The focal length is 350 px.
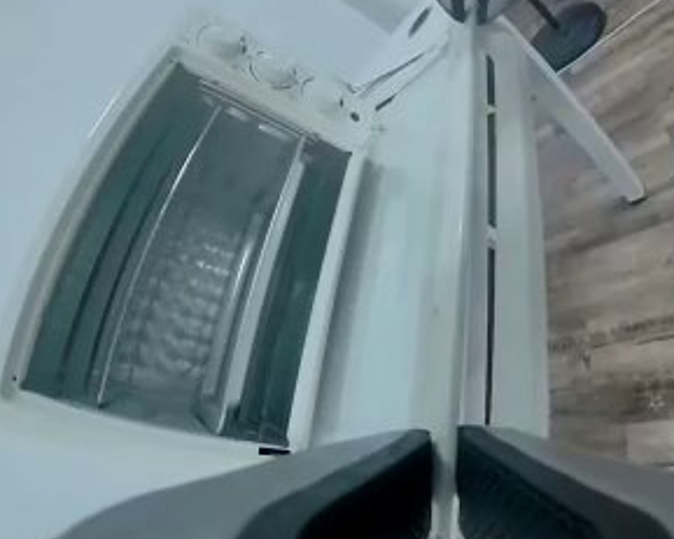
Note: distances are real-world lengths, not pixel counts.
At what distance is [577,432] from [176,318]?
956mm

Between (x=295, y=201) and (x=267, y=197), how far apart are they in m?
0.157

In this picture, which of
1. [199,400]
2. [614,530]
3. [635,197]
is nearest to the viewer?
[614,530]

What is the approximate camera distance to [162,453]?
0.847ft

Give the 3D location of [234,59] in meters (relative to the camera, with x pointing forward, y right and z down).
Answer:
(0.353, -0.119, -0.220)

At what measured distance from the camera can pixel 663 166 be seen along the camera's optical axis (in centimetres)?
68.0

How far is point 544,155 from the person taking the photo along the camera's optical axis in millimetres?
1123

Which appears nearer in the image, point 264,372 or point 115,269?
point 264,372

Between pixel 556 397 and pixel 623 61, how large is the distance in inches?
48.28

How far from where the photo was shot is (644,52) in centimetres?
79.2

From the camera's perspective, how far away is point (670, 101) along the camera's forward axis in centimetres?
68.4

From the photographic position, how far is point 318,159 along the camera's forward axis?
40.7cm

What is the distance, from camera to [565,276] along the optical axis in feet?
2.994

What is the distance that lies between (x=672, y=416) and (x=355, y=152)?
87.4cm

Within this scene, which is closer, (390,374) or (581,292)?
(390,374)

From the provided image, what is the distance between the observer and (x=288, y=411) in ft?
1.071

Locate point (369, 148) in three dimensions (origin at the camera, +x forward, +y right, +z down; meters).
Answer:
(0.417, 0.036, -0.148)

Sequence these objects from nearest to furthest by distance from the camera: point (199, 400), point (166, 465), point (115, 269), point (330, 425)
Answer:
point (166, 465)
point (330, 425)
point (115, 269)
point (199, 400)

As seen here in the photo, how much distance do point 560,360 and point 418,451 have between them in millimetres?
996

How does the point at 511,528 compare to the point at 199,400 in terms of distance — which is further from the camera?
the point at 199,400

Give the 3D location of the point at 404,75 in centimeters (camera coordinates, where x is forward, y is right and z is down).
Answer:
(43.6, 8.1, -26.5)

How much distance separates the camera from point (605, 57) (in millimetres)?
956

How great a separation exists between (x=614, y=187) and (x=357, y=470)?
1144 millimetres
